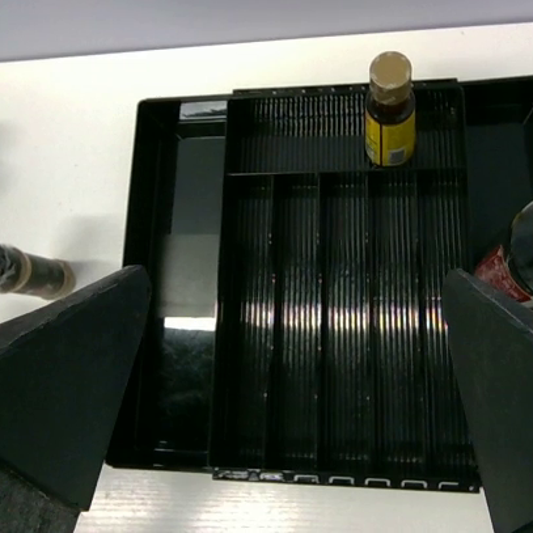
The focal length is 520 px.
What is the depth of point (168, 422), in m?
0.46
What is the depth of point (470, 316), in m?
0.12
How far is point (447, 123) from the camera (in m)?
0.49
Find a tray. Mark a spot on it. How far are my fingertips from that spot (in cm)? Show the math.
Where the fingertips would meet: at (293, 280), depth ≈ 14.9 cm
Tray: at (334, 311), depth ≈ 46.1 cm
Forward = object depth − fingertip depth = 46.1 − 14.9 = 31.2 cm
Right of the fingertips ≈ 2.6 cm
Down from the fingertips ≈ 6.6 cm
Distance = √(forward² + right² + down²) = √(31.2² + 2.6² + 6.6²) = 32.0 cm
